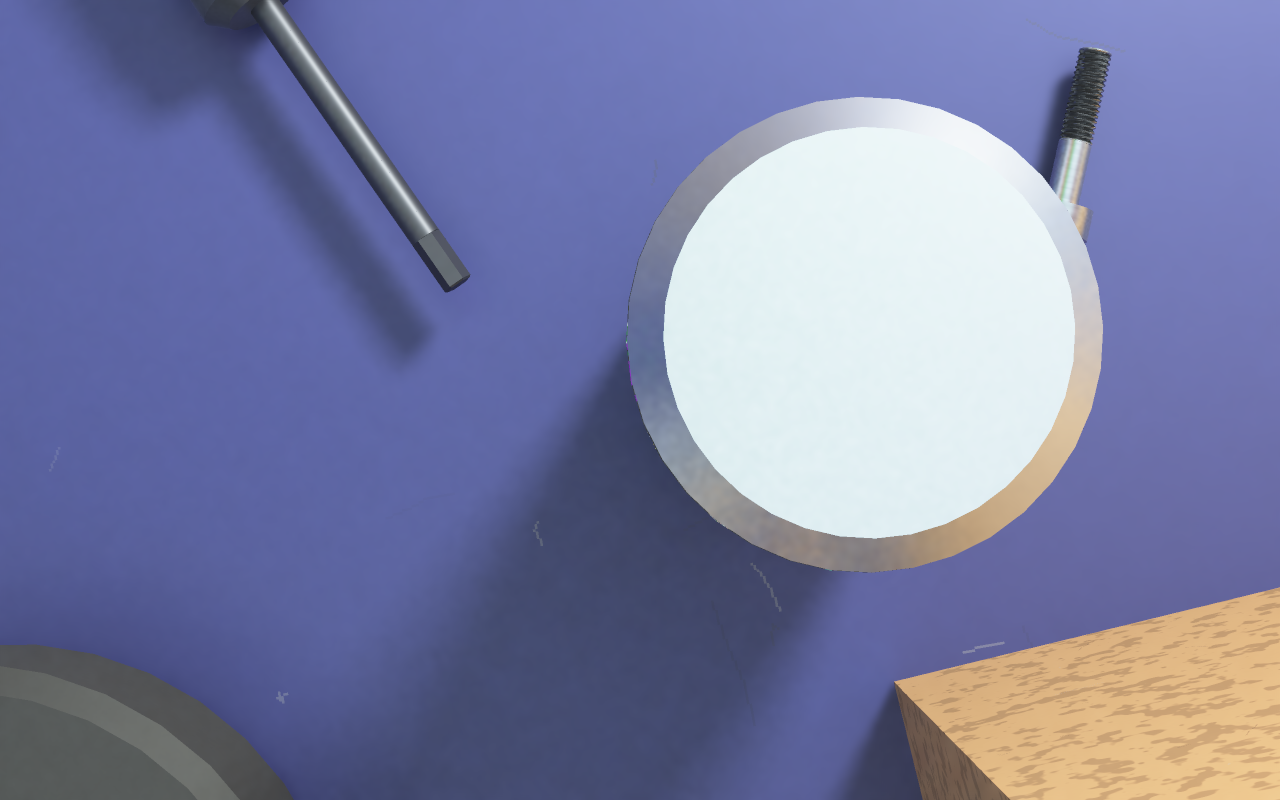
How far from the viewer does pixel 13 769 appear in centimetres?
30.4

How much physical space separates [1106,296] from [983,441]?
5.67 inches

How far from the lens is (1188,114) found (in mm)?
340

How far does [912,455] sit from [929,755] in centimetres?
11.8

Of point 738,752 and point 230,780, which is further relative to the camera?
point 738,752

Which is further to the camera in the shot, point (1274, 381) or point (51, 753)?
point (1274, 381)

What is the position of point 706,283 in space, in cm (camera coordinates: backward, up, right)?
(-20.5, 1.3, 0.7)

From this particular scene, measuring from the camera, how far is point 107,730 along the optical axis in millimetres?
304

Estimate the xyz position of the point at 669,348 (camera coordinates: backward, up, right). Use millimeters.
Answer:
(-205, 6, 3)

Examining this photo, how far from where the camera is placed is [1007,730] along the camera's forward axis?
0.272 m

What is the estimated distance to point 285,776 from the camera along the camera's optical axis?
1.110 ft

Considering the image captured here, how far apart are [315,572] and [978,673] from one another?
0.119 m

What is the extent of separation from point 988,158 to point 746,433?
1.58 inches

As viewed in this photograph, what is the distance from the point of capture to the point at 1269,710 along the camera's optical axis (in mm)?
244

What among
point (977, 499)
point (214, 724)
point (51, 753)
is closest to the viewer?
point (977, 499)

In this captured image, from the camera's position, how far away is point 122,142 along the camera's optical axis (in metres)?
0.340

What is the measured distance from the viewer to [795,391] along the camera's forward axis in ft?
0.673
